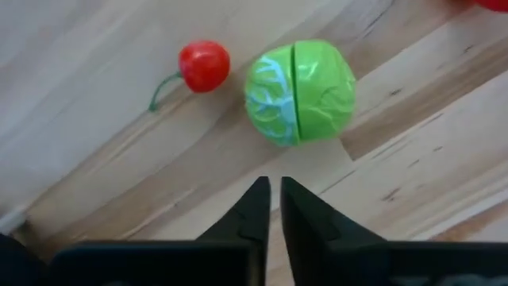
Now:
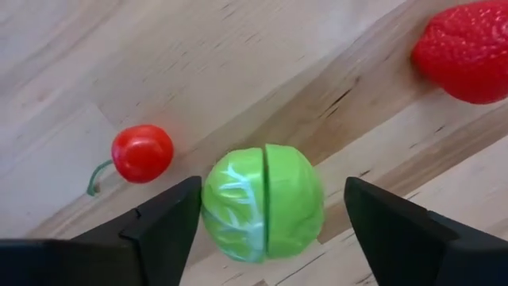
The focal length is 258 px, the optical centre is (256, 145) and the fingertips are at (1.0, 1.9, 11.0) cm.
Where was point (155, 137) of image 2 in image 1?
[215, 51]
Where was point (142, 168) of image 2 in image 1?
[204, 77]
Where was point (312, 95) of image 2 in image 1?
[350, 16]
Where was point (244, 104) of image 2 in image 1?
[289, 25]
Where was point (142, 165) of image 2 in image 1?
[204, 75]
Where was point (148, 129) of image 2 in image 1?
[209, 44]
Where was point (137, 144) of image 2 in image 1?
[201, 56]
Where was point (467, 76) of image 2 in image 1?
out of view
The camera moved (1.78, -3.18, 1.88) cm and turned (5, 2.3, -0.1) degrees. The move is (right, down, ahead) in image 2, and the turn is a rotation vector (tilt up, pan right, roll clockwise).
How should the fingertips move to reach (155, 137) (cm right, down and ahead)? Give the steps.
Same point in image 1: (215, 51)
Lens distortion: small
With the camera's turn undone = (215, 51) rotated by (-5, -2.3, 0.1) degrees = (206, 75)
Disparity in y = 75 - 137 = -62 px
Pixels from centre = 75 - 145 = -70 px
Depth = (focal length · move down - pixels from centre · move ahead) / disparity = (258 · (-3.18) - (-70) · 1.88) / (-62) = (-820.44 - (-131.6)) / (-62) = -688.84 / (-62) = 11.1 cm
Right of the camera = (x - centre x) · depth / focal length = (155 - 256) · 11.1 / 258 = -4.3 cm
Down from the camera = (y - centre y) · depth / focal length = (137 - 145) · 11.1 / 258 = -0.3 cm
From the fingertips = (right, down, depth) - fingertips = (-4.3, -0.3, 11.1) - (1.0, 1.9, 11.0) = (-5.3, -2.2, 0.1) cm
Between the fingers? no
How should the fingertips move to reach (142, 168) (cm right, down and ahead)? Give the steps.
Same point in image 1: (204, 77)
Lens distortion: small
With the camera's turn undone = (204, 77) rotated by (-5, -2.3, 0.1) degrees = (194, 100)
Disparity in y = 100 - 168 = -68 px
Pixels from centre = 100 - 145 = -45 px
Depth = (focal length · move down - pixels from centre · move ahead) / disparity = (258 · (-3.18) - (-45) · 1.88) / (-68) = (-820.44 - (-84.6)) / (-68) = -735.84 / (-68) = 10.8 cm
Right of the camera = (x - centre x) · depth / focal length = (142 - 256) · 10.8 / 258 = -4.8 cm
Down from the camera = (y - centre y) · depth / focal length = (168 - 145) · 10.8 / 258 = 1.0 cm
From the fingertips = (right, down, depth) - fingertips = (-4.8, 1.0, 10.8) - (1.0, 1.9, 11.0) = (-5.8, -0.9, -0.2) cm
Between the fingers? no
